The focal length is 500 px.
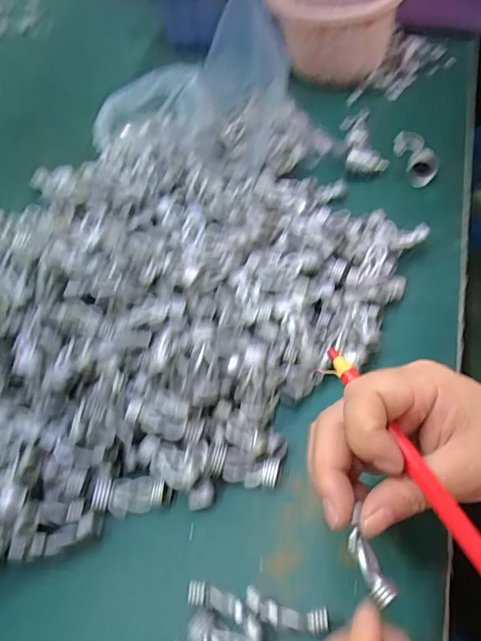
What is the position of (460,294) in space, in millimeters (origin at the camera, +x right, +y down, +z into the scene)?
(176, -19, 374)

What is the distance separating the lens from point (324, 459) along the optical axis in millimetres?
215

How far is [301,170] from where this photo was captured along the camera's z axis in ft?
1.65

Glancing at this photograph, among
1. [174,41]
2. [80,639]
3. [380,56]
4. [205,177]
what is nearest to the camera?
[80,639]

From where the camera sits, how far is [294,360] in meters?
0.33

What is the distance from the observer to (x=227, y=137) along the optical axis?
488mm

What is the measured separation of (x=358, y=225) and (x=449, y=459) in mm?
240

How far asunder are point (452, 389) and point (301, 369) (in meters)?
0.13

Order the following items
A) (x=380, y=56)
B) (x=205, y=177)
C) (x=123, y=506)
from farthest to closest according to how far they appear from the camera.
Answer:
1. (x=380, y=56)
2. (x=205, y=177)
3. (x=123, y=506)

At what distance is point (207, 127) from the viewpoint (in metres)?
0.54

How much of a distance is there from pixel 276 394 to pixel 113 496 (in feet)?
0.38

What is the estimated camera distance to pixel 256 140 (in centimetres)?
48.8

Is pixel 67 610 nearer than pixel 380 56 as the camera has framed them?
Yes

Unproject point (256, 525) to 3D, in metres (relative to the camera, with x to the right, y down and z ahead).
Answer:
(0.012, 0.121, 0.285)

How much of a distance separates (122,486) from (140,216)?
21.7cm

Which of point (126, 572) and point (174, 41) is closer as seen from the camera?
point (126, 572)

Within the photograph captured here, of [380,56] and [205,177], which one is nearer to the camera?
[205,177]

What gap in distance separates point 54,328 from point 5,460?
8.4cm

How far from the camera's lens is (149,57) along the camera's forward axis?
69.3cm

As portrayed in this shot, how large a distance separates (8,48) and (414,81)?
0.56 metres

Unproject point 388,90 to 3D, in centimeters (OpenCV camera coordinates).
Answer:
(17.5, -25.9, 57.8)

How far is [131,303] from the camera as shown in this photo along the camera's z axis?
1.146 feet

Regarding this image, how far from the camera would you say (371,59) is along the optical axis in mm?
577
